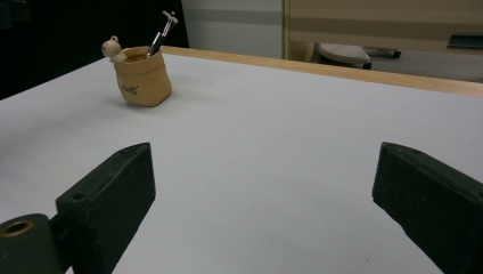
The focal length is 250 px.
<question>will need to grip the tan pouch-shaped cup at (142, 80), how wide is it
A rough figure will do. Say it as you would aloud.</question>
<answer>eight centimetres</answer>
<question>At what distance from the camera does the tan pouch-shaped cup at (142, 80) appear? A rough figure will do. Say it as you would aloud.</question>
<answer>thirty-seven centimetres</answer>
